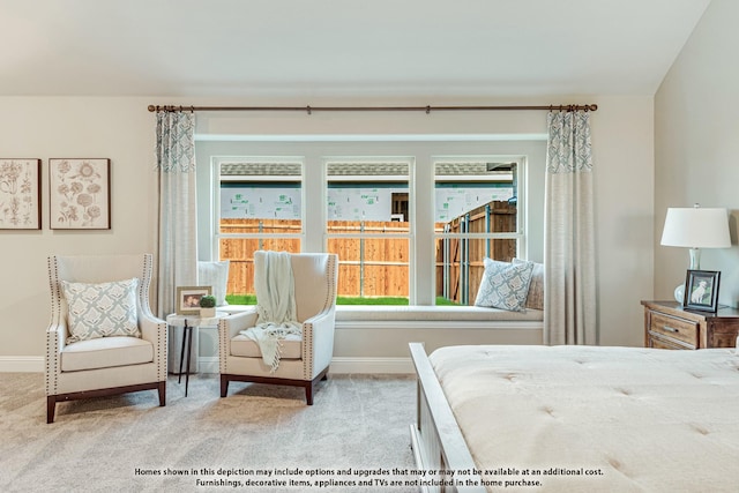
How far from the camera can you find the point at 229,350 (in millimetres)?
3221

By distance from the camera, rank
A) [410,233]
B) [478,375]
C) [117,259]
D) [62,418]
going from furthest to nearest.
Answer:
[410,233] → [117,259] → [62,418] → [478,375]

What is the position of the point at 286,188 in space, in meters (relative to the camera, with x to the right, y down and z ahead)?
(-0.78, -0.54, 4.30)

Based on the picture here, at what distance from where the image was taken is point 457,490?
3.32ft

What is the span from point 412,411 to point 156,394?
1.86 meters

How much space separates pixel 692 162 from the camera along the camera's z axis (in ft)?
10.9

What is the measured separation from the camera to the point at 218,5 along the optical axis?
10.2 ft

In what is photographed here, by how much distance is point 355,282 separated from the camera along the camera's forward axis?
4340 millimetres

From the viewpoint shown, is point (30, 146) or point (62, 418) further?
point (30, 146)

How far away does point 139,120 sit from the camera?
12.7 ft

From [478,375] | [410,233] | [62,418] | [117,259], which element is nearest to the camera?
[478,375]

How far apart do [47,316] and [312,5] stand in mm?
3343

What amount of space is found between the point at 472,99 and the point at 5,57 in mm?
3668

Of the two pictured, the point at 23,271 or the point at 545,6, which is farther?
the point at 23,271

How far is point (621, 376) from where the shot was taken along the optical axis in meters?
1.60

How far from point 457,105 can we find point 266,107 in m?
1.60

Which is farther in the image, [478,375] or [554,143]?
[554,143]

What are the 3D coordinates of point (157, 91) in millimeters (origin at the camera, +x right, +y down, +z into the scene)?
(-1767, -1290, 3818)

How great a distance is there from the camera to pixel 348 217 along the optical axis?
14.1 ft

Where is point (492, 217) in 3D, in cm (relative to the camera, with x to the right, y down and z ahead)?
(115, -27, 427)

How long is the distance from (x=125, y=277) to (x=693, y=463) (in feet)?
11.7

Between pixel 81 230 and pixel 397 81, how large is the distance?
294 centimetres

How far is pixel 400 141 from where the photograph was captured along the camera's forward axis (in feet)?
13.5
